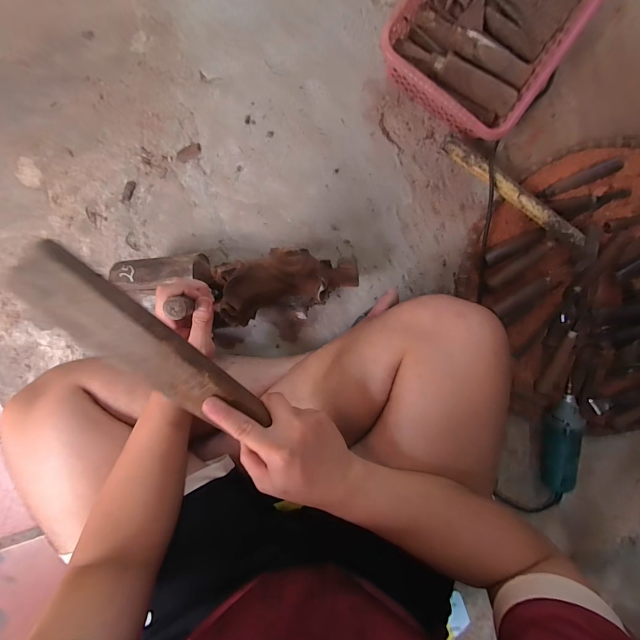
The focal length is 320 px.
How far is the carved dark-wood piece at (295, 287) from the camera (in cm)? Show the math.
Endpoints: (216, 299), (358, 271)
Physical size ≈ 22.3 cm
Apparent size = √((358 - 216)² + (299 - 271)²) = 145 px
Distance = focal length · physical size / apparent size = 320 · 22.3 / 145 = 49.2 cm
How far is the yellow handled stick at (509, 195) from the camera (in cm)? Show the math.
Endpoints: (446, 141), (583, 246)
Physical size ≈ 27.8 cm
Apparent size = √((583 - 446)² + (246 - 141)²) = 173 px
Distance = focal length · physical size / apparent size = 320 · 27.8 / 173 = 51.4 cm
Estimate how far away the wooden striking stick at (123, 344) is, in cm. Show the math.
Endpoints: (28, 248), (266, 427)
Physical size ≈ 25.2 cm
Apparent size = √((266 - 28)² + (427 - 248)²) = 298 px
Distance = focal length · physical size / apparent size = 320 · 25.2 / 298 = 27.1 cm
